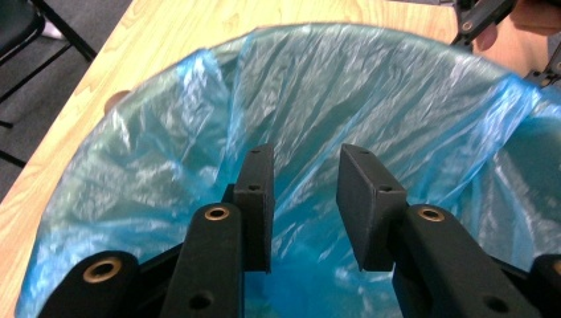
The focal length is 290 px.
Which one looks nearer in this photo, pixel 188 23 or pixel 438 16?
pixel 438 16

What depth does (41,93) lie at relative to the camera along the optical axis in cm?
123.4

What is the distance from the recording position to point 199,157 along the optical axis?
137 mm

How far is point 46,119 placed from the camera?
3.850 feet

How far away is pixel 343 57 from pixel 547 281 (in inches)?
4.29

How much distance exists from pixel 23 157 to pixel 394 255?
1473 mm

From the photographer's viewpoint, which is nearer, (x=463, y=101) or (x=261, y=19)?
(x=463, y=101)

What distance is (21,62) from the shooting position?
128.3cm

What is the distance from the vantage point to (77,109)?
15.55 inches

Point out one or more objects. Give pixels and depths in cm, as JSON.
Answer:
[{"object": "blue bin liner", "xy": [331, 100], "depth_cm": 13.7}]

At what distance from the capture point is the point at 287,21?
1.350 ft

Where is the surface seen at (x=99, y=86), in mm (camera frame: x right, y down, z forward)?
(-255, -102, 406)

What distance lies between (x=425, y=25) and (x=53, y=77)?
58.88 inches

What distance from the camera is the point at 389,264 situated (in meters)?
0.080

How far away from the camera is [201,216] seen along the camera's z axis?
0.070 meters

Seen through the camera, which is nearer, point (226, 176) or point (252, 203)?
point (252, 203)

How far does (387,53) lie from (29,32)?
1012mm

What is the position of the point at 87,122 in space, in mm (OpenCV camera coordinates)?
(-258, -49, 384)
